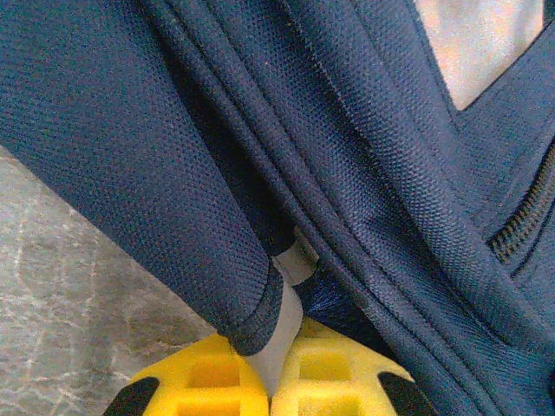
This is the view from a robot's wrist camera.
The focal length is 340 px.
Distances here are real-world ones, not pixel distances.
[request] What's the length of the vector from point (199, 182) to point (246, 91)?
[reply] 0.8 inches
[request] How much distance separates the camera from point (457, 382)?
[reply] 3.2 inches
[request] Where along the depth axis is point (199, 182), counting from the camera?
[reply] 2.4 inches
